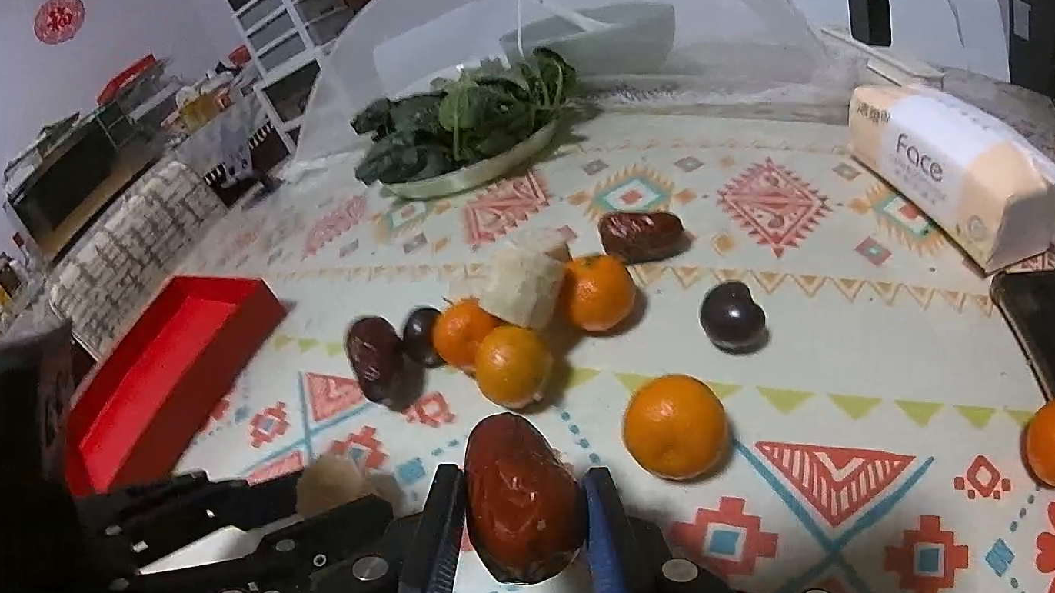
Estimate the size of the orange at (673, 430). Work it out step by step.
Actual size: about 3.3 cm
Edges: (640, 464), (712, 391)
Apparent size = sqrt((712 - 640)^2 + (464 - 391)^2) = 103 px
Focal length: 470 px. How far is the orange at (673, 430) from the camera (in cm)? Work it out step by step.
Distance = focal length * actual size / apparent size = 470 * 3.3 / 103 = 15.1 cm
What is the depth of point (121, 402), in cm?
34.7
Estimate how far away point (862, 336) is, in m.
0.168
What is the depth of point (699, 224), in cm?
24.8
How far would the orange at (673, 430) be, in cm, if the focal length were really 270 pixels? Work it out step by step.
Distance = focal length * actual size / apparent size = 270 * 3.3 / 103 = 8.7 cm
